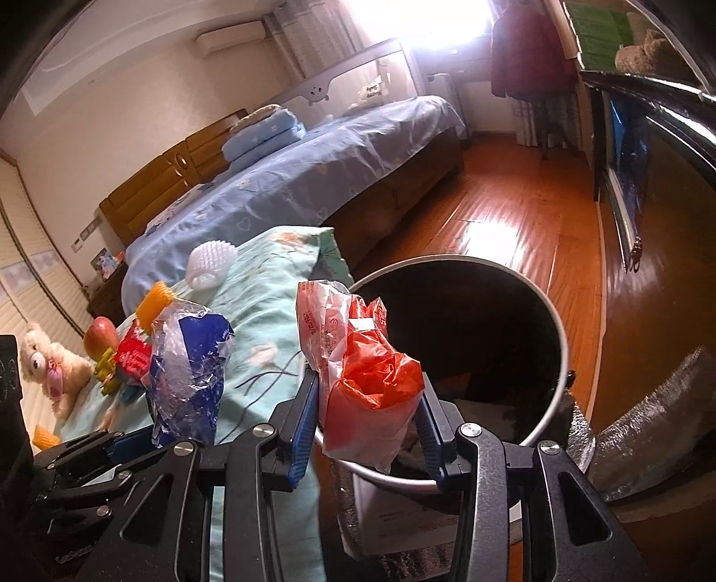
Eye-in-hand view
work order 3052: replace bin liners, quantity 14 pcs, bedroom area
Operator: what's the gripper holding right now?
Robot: a crumpled red and white plastic wrapper
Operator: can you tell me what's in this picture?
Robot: it's a bedroom with a blue-covered bed and a shiny wooden floor, seen past a black gripper, with a round bin and some toys and wrappers in front.
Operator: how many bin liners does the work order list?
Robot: the work order lists 14 pcs.
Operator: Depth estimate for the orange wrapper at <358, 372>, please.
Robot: 0.096 meters
